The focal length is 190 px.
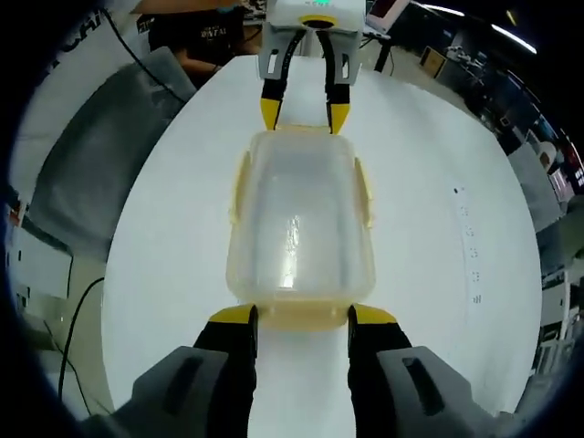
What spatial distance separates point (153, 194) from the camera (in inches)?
9.02

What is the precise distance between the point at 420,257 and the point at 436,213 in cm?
9.1

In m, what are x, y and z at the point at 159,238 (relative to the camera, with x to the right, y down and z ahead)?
(-0.185, 0.022, 0.205)

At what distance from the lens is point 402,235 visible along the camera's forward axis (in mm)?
235

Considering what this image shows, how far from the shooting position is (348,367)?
16.7cm

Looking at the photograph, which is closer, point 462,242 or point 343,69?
point 343,69

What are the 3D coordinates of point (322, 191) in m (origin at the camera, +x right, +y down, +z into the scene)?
(0.025, -0.032, 0.202)

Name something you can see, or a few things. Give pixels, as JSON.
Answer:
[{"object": "dark shirt", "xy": [196, 32]}, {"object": "grey chair", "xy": [100, 155]}]

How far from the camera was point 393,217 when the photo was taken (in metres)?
0.245

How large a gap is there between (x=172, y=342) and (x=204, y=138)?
309mm

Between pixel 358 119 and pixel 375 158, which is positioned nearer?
pixel 375 158

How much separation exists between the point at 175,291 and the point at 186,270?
0.100ft

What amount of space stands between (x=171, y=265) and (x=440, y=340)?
1.225 feet

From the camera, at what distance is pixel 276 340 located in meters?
0.176

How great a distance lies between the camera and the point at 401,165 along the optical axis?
0.942ft

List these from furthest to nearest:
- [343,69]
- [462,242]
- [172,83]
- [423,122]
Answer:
[423,122] → [172,83] → [462,242] → [343,69]

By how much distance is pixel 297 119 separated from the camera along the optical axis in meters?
0.306

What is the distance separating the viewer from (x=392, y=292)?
20.4cm
